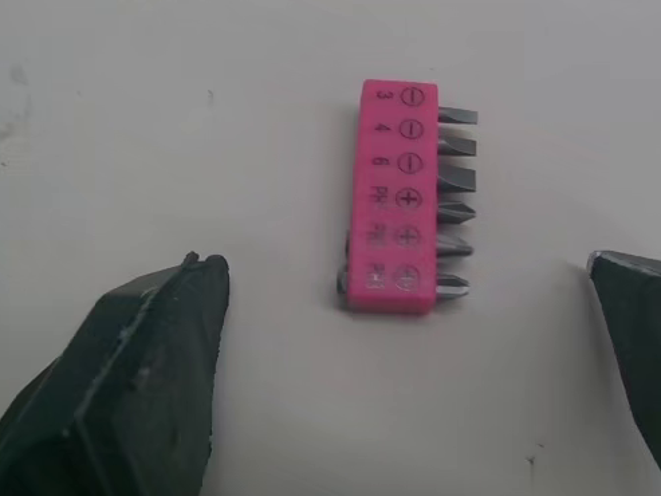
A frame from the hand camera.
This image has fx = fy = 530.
1. Estimate the distance from the camera to the point at (299, 254).
10.9 cm
2. Please estimate how far the point at (377, 85) lies from the point at (299, 254).
3.8 cm
3. Camera distance of the point at (377, 85)?
11.0 cm
4. Quick one: the point at (227, 311) or the point at (654, 341), which is farther out from the camera?
The point at (227, 311)
5. Can you tell how far the point at (216, 426) is from the camera?
9.4 cm
6. does the camera sit more than 7 cm from the point at (617, 270)
Return a boolean.
True
